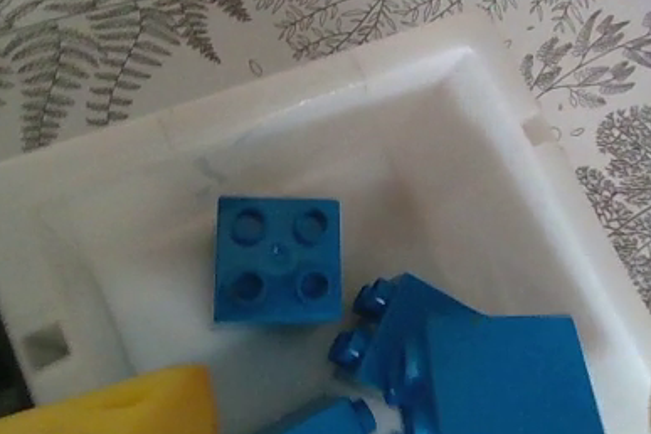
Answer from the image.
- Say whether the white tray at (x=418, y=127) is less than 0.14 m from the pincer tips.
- Yes
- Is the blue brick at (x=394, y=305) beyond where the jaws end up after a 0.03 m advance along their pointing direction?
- Yes
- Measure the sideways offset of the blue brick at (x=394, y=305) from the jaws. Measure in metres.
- Maybe 0.009 m to the left.
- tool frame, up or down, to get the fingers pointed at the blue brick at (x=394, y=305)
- It's down in the gripper's frame.
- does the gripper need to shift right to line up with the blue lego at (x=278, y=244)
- No
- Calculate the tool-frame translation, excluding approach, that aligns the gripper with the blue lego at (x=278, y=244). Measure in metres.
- It's 0.039 m to the left and 0.022 m down in the gripper's frame.
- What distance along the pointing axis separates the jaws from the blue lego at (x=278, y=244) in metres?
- That'd be 0.071 m.
